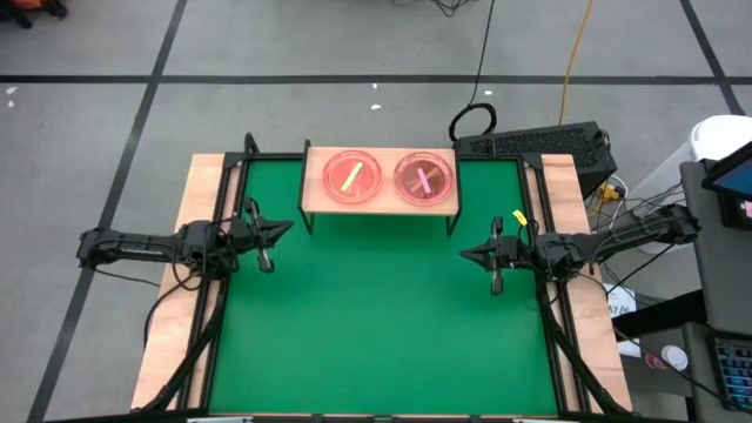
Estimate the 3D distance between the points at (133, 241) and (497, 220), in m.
0.83
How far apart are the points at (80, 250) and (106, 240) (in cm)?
9.1
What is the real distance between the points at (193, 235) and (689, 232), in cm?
105.5
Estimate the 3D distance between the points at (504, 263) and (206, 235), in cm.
64.3
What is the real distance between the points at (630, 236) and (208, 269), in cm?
96.7
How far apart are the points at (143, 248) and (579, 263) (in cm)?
97.2
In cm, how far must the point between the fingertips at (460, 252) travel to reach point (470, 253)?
2.6
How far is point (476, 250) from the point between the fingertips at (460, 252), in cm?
3.8
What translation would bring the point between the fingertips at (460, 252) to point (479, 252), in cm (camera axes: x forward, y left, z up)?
-0.6, -4.6, 0.1
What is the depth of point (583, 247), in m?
0.82
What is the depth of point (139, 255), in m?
0.89
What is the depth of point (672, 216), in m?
0.82
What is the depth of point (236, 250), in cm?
85.1
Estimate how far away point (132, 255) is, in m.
0.89
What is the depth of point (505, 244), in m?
0.80
